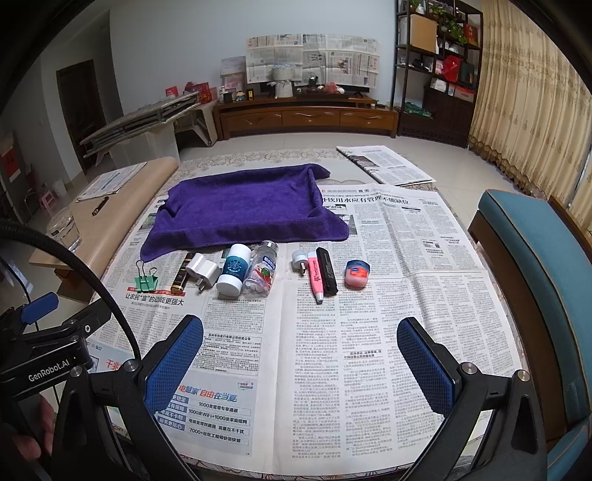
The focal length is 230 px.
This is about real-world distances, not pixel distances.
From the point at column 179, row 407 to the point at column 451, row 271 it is 46 centimeters.
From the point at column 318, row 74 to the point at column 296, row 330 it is 233 centimeters.
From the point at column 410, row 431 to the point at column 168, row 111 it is 178 centimeters.
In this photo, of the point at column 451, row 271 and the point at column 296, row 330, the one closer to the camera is the point at column 296, row 330.
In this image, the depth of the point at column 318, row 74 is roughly 171 centimeters.
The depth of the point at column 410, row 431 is 18 centimeters.
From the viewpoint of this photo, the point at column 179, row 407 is 20 centimeters away.
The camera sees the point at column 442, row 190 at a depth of 134 centimeters.
